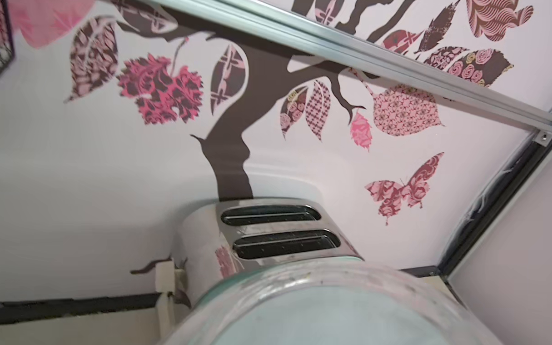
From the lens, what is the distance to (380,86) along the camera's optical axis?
0.445m

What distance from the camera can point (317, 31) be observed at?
0.338 m

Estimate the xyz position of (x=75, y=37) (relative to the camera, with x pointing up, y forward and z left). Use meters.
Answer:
(0.116, 0.329, 0.183)

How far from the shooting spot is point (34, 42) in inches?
12.78

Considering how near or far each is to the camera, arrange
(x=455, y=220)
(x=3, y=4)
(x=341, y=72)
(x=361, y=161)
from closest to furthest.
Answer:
1. (x=3, y=4)
2. (x=341, y=72)
3. (x=361, y=161)
4. (x=455, y=220)

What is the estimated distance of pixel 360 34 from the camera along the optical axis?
391mm

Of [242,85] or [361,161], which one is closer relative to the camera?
[242,85]

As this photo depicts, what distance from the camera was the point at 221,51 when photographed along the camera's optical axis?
1.203 feet

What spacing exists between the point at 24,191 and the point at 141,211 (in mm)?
117

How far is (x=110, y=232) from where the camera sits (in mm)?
458

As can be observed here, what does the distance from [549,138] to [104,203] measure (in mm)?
818

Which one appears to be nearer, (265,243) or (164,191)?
(265,243)

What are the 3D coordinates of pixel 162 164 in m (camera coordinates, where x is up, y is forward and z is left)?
(0.008, 0.427, 0.141)

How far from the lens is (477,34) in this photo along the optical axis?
1.406 feet

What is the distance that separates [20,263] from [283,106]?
389 millimetres

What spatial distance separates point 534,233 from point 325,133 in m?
0.555

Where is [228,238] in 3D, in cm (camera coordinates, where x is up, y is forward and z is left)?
(-7.6, 38.4, 5.5)

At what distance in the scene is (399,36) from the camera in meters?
0.405

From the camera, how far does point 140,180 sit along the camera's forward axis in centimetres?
43.0

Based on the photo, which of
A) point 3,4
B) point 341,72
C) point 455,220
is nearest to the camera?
point 3,4

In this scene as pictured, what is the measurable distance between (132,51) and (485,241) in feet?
2.707

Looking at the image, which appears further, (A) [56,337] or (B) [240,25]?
(A) [56,337]

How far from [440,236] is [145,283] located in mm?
675
